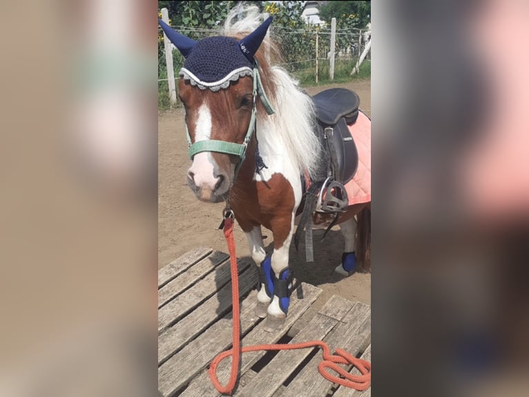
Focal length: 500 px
Operator: What depth does the camera see the blue leg boot at (280, 300) at? Round it. Say it as you would aloud.
Robot: One hundred fifty-nine centimetres
Operator: Estimate the camera's range to the pinto pony. Round it. Say it as you would aloud.
Robot: One hundred thirty-seven centimetres
